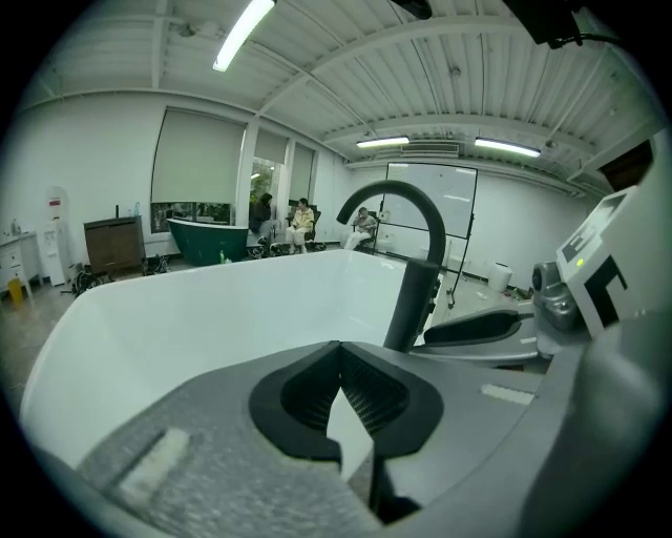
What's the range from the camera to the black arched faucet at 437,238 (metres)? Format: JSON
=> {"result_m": 0.20}
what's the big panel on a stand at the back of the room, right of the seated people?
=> it's a whiteboard.
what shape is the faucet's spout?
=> it's curved over in an arch, like a hook.
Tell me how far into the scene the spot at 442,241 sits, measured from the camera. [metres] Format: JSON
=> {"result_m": 0.20}
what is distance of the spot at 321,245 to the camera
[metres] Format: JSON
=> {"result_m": 3.70}
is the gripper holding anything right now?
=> no, there's nothing between its jaws.
